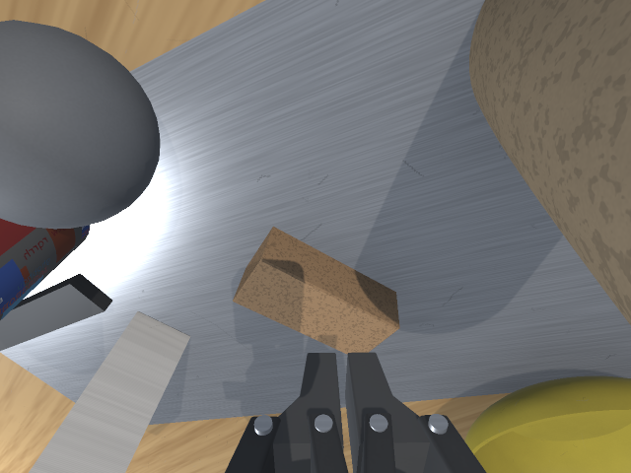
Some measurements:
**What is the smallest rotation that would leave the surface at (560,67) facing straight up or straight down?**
89 deg

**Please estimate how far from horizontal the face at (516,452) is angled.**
34 deg

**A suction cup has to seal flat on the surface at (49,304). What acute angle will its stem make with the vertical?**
0 deg

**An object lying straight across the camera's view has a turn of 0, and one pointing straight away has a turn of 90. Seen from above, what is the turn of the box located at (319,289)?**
31 deg

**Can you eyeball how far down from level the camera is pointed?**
52 deg

